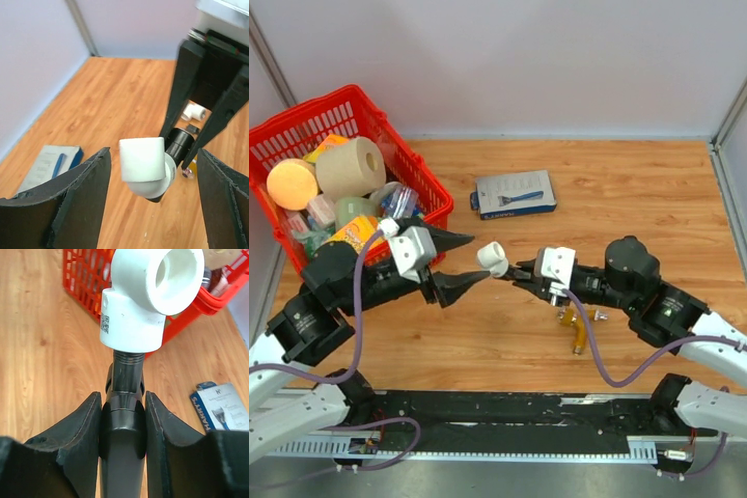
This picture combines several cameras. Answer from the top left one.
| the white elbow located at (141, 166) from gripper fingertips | 1.4 centimetres |
